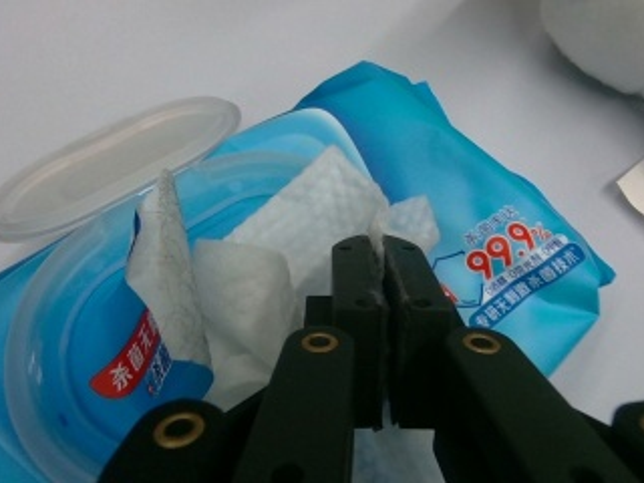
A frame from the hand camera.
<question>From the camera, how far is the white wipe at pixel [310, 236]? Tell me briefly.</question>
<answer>That's 102 millimeters.</answer>
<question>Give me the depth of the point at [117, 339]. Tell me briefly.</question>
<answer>Around 119 millimeters.</answer>
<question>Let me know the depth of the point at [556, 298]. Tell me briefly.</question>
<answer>About 117 millimeters.</answer>
